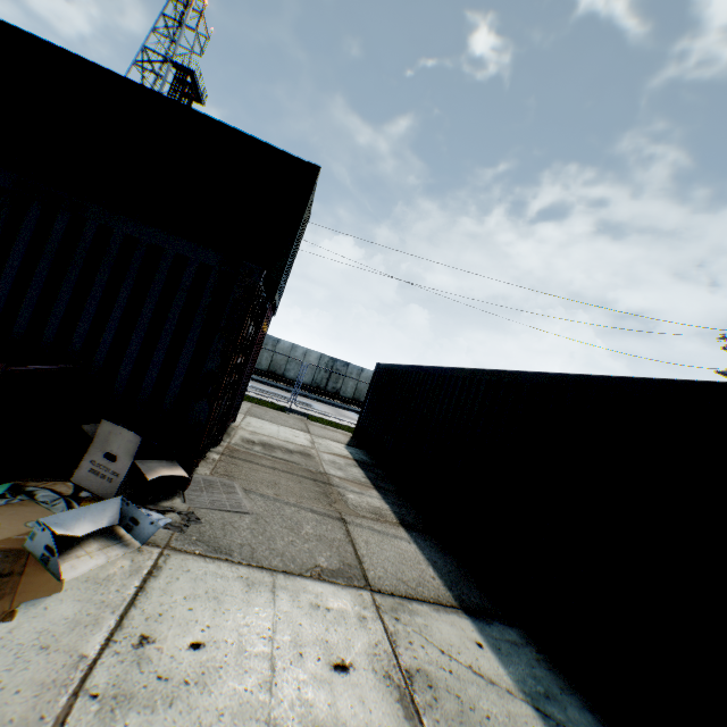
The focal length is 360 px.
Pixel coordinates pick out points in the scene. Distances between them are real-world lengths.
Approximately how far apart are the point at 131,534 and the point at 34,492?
114 centimetres

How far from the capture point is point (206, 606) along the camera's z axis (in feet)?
9.16

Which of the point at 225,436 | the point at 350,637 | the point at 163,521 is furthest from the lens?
the point at 225,436

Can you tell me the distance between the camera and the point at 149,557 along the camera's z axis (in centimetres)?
313

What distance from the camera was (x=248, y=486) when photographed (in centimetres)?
546

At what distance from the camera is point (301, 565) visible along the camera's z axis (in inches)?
150

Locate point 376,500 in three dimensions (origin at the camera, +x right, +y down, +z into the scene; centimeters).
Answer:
(25, 260, 691)

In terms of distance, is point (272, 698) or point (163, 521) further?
point (163, 521)

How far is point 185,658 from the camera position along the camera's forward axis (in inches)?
90.4

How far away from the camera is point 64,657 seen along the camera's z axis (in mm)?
2051

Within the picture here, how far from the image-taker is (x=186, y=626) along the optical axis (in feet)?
8.34

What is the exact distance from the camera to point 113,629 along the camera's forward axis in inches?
91.5

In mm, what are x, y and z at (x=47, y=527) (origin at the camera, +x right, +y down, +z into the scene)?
(-2290, 1188, 2631)

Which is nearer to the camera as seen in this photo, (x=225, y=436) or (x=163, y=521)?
(x=163, y=521)

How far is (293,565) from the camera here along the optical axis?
3.76 metres

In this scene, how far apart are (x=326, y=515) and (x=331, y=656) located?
2.68 metres

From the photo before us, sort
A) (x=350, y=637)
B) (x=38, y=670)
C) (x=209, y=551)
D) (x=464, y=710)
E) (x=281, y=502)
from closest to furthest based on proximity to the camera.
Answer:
(x=38, y=670) → (x=464, y=710) → (x=350, y=637) → (x=209, y=551) → (x=281, y=502)

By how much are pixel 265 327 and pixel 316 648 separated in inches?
278

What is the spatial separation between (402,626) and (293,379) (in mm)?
26919

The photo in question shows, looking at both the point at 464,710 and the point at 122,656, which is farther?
the point at 464,710

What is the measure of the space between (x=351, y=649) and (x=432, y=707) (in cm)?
67

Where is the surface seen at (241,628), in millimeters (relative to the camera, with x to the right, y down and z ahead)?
(-902, 1960, 2686)

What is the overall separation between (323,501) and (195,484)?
1.98 m
